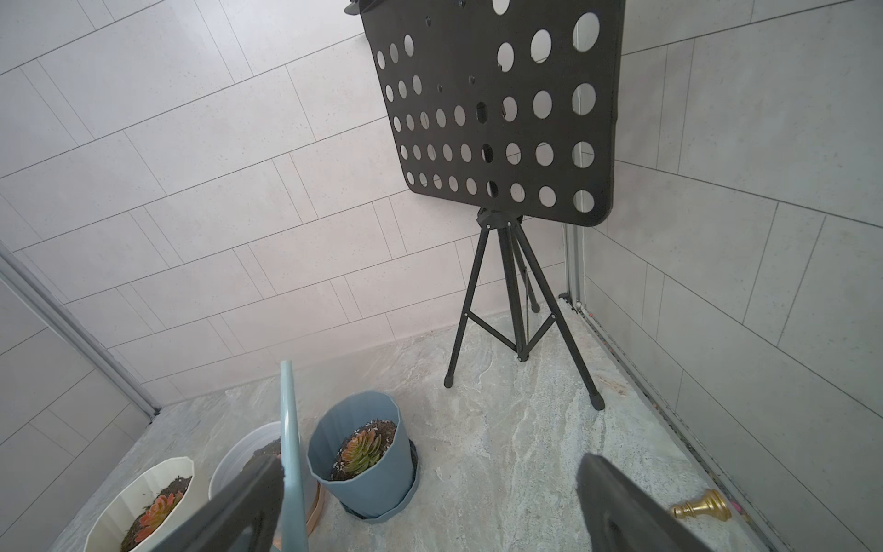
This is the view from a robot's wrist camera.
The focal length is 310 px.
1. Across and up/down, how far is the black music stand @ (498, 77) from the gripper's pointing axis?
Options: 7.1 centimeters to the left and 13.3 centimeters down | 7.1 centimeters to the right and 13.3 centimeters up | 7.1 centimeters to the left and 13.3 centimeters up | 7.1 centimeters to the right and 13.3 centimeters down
7.1 centimeters to the right and 13.3 centimeters up
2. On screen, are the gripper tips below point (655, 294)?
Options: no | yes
yes
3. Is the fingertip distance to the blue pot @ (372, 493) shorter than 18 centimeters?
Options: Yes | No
No
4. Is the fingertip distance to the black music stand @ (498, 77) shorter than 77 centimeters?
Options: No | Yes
Yes
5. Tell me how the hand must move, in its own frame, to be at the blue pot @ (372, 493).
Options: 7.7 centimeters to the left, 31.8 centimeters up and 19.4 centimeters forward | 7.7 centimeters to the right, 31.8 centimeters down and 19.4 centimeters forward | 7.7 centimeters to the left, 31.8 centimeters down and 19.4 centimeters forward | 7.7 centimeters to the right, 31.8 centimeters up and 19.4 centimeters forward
7.7 centimeters to the left, 31.8 centimeters down and 19.4 centimeters forward
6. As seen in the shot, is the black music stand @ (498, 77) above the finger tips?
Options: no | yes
yes
